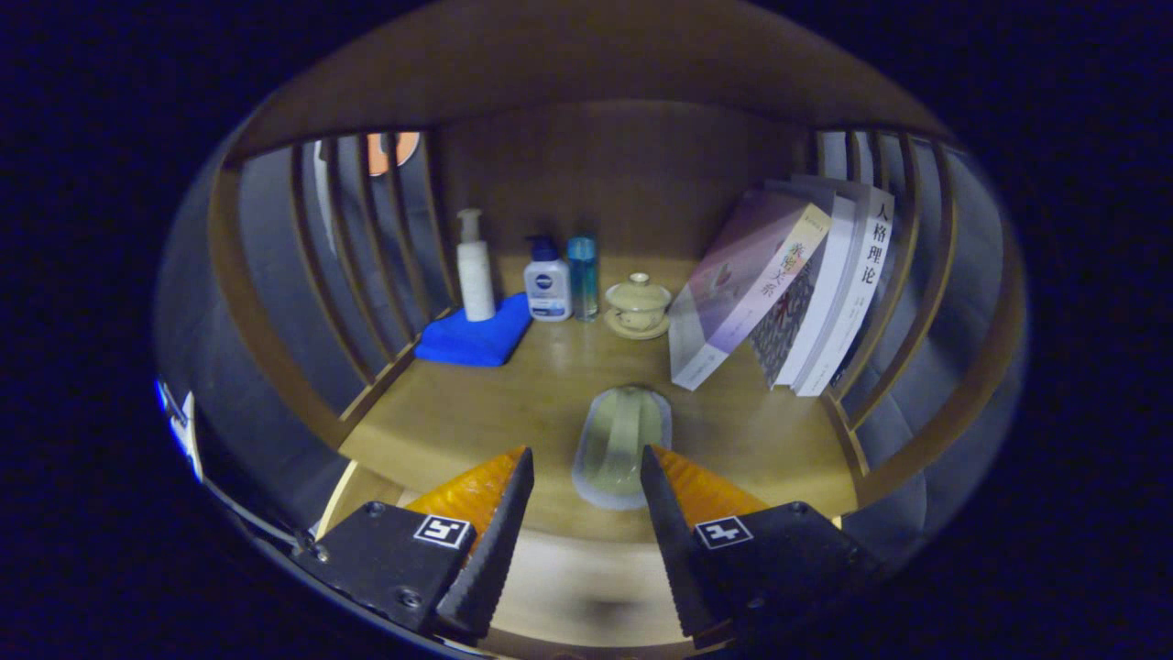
Prompt: If the books at (783, 279) were shoved to the left across the picture, would it head toward the edge or the middle?
Response: the middle

Prompt: Reading this photo left to right like a line of text, which comes first, the books at (783, 279) or the pump bottle at (548, 286)?
Response: the pump bottle

Prompt: Suppose a depth sensor's output is colored so far things are bright and near things are dark. Which of the books at (783, 279) or the pump bottle at (548, 286) shows up darker?
Response: the books

